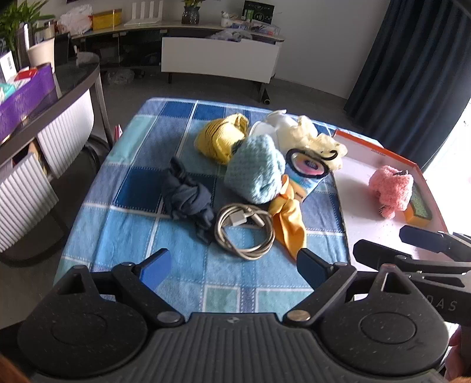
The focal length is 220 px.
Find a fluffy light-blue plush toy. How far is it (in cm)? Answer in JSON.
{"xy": [255, 168], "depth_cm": 22.4}
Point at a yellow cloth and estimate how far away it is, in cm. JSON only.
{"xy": [215, 141], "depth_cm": 26.5}
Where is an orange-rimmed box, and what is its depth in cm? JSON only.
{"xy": [363, 222], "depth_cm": 28.3}
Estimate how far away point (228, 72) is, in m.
1.04
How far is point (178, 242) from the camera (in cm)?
22.6
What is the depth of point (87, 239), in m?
0.20
